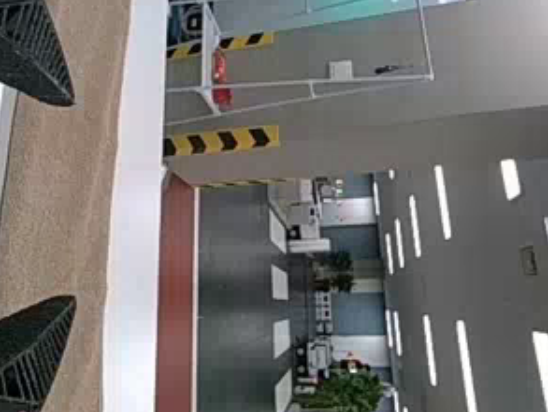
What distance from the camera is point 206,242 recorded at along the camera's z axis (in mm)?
3711

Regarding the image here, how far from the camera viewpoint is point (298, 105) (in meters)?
2.304

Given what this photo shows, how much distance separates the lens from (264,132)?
7.609 feet

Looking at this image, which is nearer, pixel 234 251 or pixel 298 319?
pixel 234 251

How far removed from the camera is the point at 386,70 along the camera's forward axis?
7.347 ft

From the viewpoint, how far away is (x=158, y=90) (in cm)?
64.8

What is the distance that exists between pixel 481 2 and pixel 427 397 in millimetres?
8381

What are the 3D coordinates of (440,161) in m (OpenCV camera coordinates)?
(1.086, -0.292, 2.785)

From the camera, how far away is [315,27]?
2.412 meters

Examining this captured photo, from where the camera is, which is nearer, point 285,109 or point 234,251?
point 285,109

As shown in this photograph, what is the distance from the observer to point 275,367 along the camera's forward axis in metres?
6.564

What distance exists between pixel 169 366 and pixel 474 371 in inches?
177.65

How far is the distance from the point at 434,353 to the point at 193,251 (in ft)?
20.620

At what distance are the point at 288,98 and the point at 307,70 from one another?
0.202m

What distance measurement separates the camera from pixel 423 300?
28.216ft

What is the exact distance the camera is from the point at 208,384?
3.482m

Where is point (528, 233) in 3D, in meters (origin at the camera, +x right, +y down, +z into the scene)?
(2.218, 0.235, 3.791)

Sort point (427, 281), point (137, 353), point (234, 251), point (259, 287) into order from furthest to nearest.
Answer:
point (427, 281) → point (259, 287) → point (234, 251) → point (137, 353)

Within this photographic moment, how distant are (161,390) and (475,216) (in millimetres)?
4198

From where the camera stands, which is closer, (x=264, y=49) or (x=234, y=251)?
(x=264, y=49)

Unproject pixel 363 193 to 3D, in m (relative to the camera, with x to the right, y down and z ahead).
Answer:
(2.914, -0.410, 13.741)

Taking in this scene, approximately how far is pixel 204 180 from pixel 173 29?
105.2 centimetres

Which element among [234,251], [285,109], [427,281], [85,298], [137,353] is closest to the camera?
[85,298]
